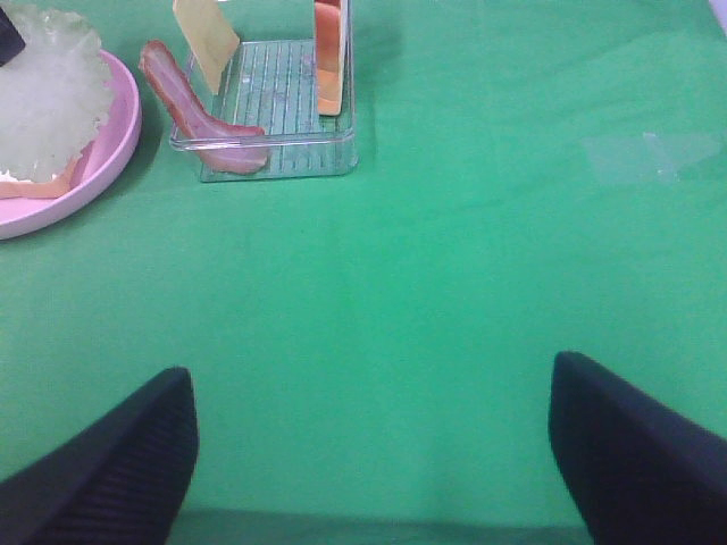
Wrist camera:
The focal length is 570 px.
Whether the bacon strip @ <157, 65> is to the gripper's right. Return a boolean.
false
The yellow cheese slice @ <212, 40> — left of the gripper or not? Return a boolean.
true
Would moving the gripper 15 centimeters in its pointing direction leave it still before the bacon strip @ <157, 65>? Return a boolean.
true
